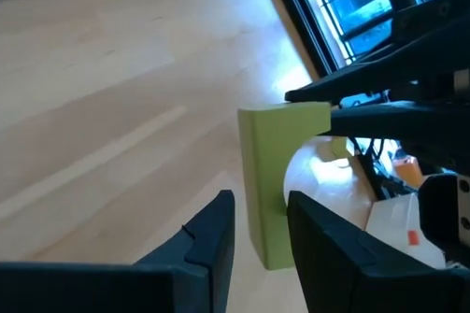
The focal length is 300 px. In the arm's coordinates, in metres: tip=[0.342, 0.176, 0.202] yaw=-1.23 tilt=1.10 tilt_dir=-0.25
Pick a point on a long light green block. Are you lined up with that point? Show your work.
Long light green block: pixel (277, 126)
Spot straight below the gripper: (254, 201)
Error right in the picture ≈ -0.002 m
Error up in the picture ≈ 0.024 m
Picture right, in the arm's axes = (cos(yaw), sin(yaw)) = (cos(-1.23), sin(-1.23)) = (0.334, -0.942)
Picture up, in the arm's axes = (-sin(yaw), cos(yaw)) = (0.942, 0.334)
Move = error right · picture right + error up · picture up = -0.002 · (0.334, -0.942) + 0.024 · (0.942, 0.334) = (0.022, 0.010) m
New position = tip + move = (0.342, 0.176) + (0.022, 0.010) = (0.364, 0.186) m
Length of the move = √(0.022² + 0.010²) = 0.024 m
Lined up (within 0.02 m)? 0.024 ≥ 0.02, so no
